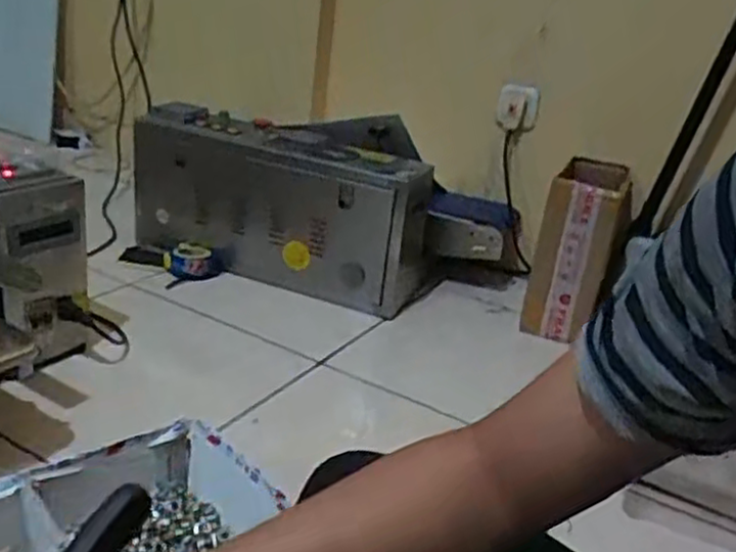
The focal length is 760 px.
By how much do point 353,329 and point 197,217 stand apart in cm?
36.7

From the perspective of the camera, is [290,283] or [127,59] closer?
[290,283]

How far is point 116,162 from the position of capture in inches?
82.11

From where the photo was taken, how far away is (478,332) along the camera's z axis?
1.448 metres

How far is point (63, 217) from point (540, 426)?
2.507 feet

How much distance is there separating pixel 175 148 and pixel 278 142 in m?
0.185

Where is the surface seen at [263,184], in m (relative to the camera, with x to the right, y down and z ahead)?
(-0.187, -0.164, 1.355)

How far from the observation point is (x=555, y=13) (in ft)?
4.676

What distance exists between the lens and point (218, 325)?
128.3 cm

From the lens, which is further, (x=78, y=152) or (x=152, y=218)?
(x=78, y=152)

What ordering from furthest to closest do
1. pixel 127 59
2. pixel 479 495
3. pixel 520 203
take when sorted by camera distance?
pixel 127 59
pixel 520 203
pixel 479 495

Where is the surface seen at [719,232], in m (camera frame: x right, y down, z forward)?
(0.154, -0.019, 0.333)

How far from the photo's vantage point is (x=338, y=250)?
131.5 cm

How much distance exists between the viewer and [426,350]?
1.418 meters

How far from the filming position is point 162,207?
1416mm

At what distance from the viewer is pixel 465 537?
1.478ft

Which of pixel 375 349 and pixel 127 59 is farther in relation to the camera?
pixel 127 59

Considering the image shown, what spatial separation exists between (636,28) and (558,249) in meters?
0.557

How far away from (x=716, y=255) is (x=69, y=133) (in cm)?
203.4

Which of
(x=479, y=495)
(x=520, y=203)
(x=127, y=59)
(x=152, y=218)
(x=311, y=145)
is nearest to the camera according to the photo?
(x=479, y=495)

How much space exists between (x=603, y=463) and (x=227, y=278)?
3.417 ft

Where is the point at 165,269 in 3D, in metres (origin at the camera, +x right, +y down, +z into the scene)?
(-0.378, -0.012, 1.411)

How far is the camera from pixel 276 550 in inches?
17.50
